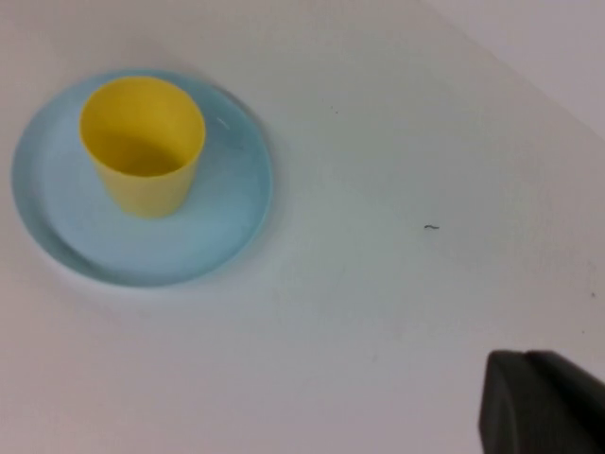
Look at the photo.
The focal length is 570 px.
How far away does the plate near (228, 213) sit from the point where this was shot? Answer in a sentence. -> Measured from the camera, the plate near (228, 213) is 0.455 meters away.
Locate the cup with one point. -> (143, 142)
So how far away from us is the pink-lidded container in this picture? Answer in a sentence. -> I can't tell, because I don't see any pink-lidded container.
